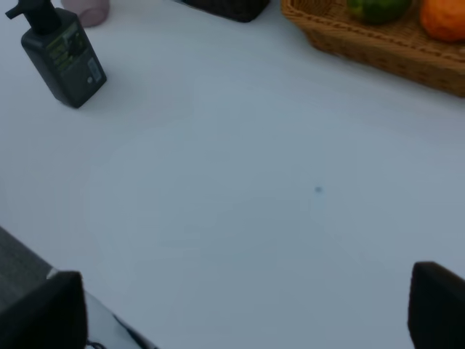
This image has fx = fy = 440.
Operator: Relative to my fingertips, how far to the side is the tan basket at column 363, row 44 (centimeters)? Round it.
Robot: 14 cm to the right.
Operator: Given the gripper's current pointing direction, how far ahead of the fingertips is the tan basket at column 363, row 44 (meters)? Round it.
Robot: 0.40 m.
